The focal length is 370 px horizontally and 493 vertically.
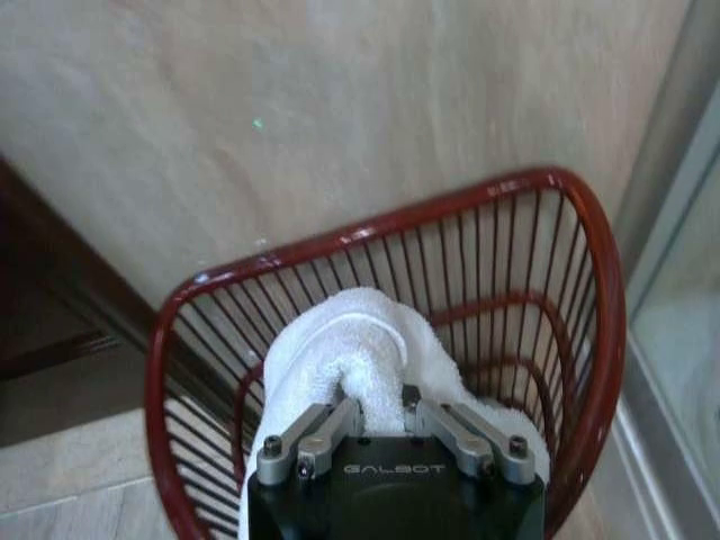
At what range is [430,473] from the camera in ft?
0.419

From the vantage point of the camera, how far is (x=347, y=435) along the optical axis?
148mm

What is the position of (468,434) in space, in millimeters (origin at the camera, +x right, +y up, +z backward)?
(38, -44, -136)

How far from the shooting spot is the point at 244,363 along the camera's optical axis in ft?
1.460

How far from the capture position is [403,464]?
13.1cm

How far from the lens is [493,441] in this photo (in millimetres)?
135

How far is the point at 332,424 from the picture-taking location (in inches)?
5.64

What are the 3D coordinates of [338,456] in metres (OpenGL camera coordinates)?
(-0.010, -0.050, -0.135)

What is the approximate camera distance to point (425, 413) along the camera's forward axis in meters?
0.157

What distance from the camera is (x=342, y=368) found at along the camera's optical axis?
17.7cm

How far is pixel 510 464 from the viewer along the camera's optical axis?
12.4 cm

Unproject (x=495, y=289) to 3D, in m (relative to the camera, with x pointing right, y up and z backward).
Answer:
(0.141, -0.011, -0.398)
